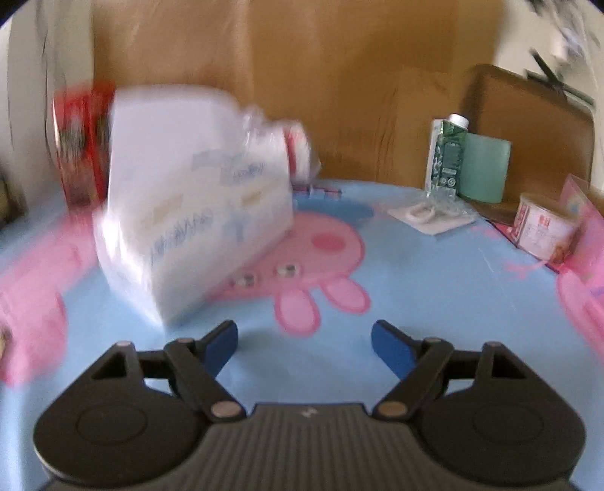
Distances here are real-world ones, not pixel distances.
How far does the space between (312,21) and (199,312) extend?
430mm

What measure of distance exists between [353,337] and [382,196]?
0.241 meters

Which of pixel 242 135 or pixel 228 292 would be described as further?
pixel 242 135

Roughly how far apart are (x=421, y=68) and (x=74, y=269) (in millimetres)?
526

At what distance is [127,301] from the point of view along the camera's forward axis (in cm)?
17.4

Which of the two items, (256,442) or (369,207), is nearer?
(256,442)

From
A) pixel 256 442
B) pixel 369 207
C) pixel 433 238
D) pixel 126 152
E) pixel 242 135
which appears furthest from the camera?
pixel 369 207

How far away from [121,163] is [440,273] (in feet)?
0.774

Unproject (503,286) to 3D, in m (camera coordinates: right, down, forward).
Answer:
(0.165, 0.023, 0.197)

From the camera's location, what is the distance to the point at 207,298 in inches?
7.23

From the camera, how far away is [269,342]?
154 millimetres

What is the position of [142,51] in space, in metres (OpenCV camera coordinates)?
(-0.306, -0.381, 0.343)

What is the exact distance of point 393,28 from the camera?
30.6 centimetres

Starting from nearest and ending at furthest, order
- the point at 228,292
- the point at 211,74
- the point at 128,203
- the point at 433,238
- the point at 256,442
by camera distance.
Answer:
the point at 256,442, the point at 128,203, the point at 228,292, the point at 433,238, the point at 211,74

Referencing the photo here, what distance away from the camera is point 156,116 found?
0.428 ft

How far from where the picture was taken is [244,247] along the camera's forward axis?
7.99 inches

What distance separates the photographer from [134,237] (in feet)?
0.464

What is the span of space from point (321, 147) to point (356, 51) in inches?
6.79

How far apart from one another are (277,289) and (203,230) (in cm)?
6.4

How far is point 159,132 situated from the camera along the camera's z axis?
140 mm

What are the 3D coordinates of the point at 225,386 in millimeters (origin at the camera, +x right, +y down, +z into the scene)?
(-42, 65, 128)

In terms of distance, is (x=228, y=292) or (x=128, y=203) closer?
(x=128, y=203)

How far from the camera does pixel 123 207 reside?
141 mm
